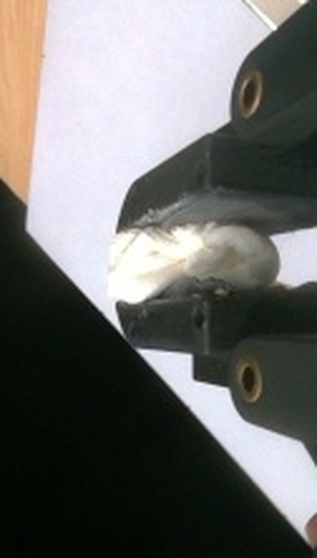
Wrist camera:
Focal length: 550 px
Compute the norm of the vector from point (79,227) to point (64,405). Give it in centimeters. 70.4 cm.
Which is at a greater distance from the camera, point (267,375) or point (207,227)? Point (207,227).
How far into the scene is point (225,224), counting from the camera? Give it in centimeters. 9.2 cm.
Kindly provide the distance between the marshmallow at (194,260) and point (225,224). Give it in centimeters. 0.8 cm.
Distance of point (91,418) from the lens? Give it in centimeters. 111.4 cm.
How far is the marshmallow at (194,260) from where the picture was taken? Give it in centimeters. 9.3 cm.
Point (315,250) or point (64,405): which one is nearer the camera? Point (315,250).
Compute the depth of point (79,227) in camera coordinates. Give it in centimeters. 49.7 cm.
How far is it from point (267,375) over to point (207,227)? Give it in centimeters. 3.3 cm.
